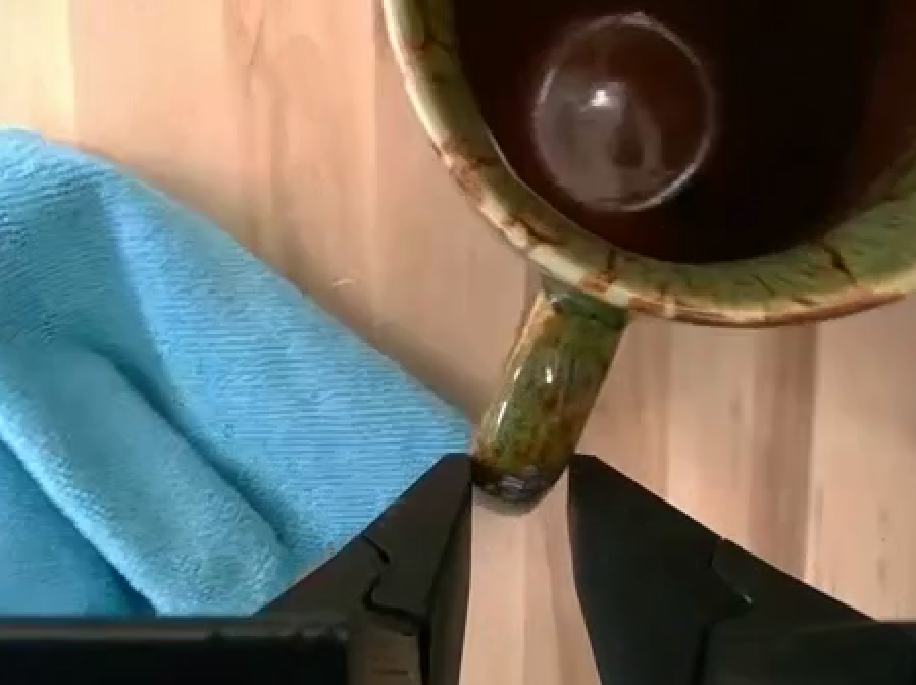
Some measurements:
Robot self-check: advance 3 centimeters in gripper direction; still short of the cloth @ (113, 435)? yes
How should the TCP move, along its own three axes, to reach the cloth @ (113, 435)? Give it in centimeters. left by 10.8 centimeters; down by 2.2 centimeters; forward by 6.7 centimeters
